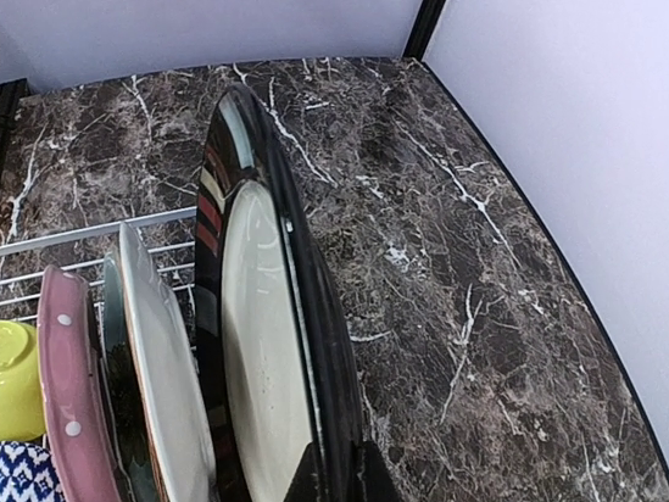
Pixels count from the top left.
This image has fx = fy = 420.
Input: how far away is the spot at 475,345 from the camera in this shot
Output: 429 millimeters
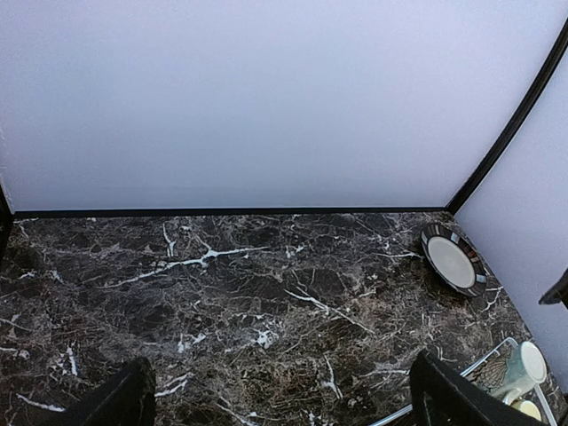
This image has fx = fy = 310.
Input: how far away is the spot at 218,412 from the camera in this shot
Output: 314 millimeters
